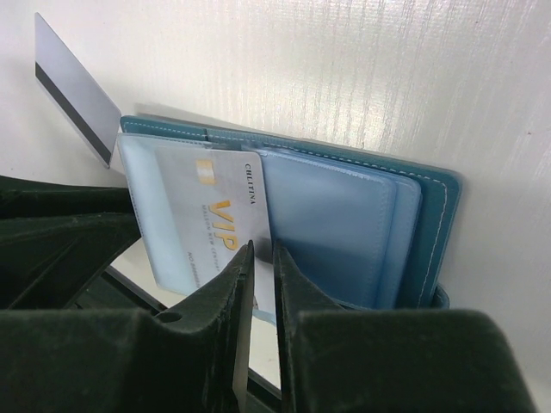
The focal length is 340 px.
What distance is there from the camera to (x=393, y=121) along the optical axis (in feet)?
0.346

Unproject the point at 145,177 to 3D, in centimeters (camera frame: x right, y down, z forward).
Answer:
(-6.2, -1.4, 15.8)

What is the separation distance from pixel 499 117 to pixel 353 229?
0.179 feet

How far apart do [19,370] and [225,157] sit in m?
0.108

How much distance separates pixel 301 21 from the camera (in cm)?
10.9

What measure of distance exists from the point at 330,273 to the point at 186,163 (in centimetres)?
7.5

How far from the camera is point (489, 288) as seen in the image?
0.356ft

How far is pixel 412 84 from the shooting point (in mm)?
98

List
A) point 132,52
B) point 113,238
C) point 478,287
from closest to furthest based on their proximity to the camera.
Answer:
point 478,287
point 132,52
point 113,238

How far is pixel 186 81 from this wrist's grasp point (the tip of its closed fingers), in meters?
0.084

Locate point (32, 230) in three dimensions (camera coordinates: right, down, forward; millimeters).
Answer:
(-117, 10, 159)

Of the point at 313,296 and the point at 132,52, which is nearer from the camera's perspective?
the point at 313,296

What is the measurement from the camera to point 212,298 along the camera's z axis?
8.9 centimetres

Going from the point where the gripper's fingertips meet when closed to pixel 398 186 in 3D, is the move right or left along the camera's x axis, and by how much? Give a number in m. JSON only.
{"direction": "right", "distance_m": 0.043}

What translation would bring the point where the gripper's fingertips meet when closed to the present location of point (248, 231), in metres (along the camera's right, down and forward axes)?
(-0.007, -0.010, -0.001)

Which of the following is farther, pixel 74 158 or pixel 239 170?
pixel 74 158

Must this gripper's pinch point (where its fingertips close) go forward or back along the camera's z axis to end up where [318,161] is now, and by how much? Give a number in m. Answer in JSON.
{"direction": "back", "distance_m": 0.033}

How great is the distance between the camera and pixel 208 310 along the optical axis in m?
0.081

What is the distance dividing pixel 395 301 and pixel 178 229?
0.344 feet

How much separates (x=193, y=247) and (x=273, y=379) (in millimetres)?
104

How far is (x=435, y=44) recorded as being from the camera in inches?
3.57

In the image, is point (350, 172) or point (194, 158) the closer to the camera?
point (350, 172)

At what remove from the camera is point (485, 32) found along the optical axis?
0.274 feet

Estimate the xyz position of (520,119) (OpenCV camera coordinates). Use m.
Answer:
(0.063, -0.023, 0.086)

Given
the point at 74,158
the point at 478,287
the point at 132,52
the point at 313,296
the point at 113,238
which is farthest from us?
the point at 74,158

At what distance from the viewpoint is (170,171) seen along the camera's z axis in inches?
5.91

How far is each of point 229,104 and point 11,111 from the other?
0.826ft
